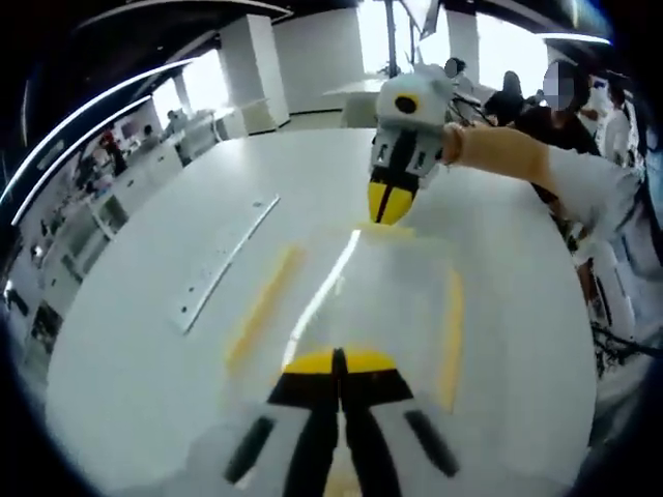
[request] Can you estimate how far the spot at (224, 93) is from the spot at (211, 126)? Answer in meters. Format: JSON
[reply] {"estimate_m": 2.750}
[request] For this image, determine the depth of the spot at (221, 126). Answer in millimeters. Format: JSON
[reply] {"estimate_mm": 2233}
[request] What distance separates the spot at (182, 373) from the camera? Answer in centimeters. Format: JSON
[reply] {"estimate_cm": 18.7}
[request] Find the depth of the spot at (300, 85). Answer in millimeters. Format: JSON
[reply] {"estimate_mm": 3827}
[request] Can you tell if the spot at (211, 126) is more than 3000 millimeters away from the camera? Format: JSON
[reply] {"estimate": false}
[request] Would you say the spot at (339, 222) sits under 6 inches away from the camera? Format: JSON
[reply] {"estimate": false}
